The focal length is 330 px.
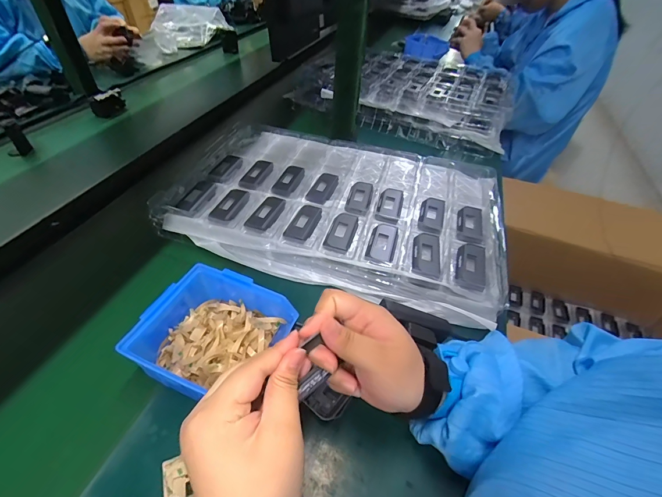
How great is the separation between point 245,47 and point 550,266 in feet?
4.951

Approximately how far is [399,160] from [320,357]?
457 millimetres

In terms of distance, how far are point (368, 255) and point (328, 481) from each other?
24.7 centimetres

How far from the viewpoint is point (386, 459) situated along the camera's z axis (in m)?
0.311

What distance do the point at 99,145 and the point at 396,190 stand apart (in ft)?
2.472

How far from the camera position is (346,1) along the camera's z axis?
51.8 centimetres

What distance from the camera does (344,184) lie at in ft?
1.773

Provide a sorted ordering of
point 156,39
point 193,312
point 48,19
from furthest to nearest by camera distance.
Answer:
point 156,39 > point 48,19 > point 193,312

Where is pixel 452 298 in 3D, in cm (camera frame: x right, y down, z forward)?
(15.6, 6.5, 41.7)

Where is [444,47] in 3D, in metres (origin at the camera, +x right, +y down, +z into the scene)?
(0.393, -0.699, 1.130)

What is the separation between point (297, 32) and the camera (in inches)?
39.52

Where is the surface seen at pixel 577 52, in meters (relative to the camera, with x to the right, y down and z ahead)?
(0.566, -0.451, 0.747)

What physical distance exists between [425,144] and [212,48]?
1009 millimetres

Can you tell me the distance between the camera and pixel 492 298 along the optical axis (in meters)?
0.410

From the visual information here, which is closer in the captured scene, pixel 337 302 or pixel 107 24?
pixel 337 302

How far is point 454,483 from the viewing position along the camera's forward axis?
29.8 centimetres

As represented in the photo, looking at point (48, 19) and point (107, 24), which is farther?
point (107, 24)

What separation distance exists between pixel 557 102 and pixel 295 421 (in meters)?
1.000

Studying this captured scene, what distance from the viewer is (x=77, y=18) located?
40.77 inches

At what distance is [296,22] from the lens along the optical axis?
977 mm

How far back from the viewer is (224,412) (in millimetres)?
195

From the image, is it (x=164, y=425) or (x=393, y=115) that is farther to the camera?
(x=393, y=115)

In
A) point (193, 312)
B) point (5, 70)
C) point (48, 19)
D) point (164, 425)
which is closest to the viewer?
point (164, 425)
